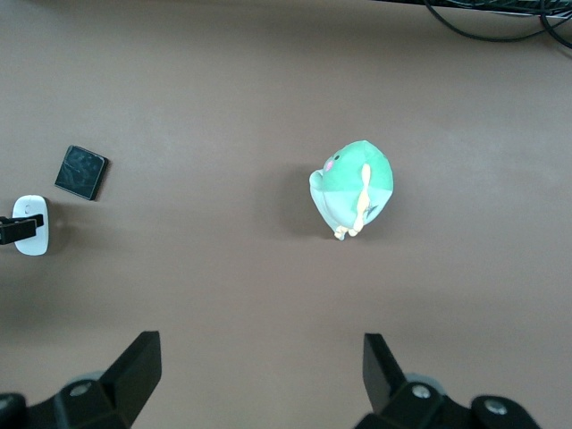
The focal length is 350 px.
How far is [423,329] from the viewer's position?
66.9cm

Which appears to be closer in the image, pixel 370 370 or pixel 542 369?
pixel 370 370

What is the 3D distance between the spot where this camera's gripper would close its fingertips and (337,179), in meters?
0.353

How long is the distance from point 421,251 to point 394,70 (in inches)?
13.70

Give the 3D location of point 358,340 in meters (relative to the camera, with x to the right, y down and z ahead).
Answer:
(0.137, 0.243, 0.670)

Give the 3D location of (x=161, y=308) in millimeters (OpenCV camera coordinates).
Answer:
(-245, 179, 664)

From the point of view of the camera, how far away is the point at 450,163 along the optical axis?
65.6cm

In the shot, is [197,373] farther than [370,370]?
Yes

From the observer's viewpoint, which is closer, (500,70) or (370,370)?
(370,370)

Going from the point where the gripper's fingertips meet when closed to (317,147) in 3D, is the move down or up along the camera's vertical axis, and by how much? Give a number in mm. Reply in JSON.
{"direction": "up", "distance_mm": 188}

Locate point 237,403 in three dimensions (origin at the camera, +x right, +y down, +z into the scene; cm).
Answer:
(-10.0, 36.8, 67.4)

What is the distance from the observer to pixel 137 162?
651 millimetres

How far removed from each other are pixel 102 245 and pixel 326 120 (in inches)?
19.26

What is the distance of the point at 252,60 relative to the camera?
644mm

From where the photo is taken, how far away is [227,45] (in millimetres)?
643

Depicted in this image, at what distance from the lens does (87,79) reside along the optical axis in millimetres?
643

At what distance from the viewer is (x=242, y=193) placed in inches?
25.82

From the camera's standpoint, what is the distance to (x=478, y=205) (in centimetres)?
66.0

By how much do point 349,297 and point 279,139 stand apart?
0.329 m

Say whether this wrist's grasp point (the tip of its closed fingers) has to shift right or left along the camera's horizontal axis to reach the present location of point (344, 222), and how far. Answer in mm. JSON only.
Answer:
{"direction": "right", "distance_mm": 93}

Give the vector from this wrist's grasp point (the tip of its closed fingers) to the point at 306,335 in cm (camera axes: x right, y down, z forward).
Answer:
(4.5, 17.2, 50.5)

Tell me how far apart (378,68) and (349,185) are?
302 millimetres

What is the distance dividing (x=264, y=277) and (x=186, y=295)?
6.05 inches

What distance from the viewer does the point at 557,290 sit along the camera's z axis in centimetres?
67.1

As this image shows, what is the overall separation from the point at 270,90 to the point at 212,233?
0.291 meters
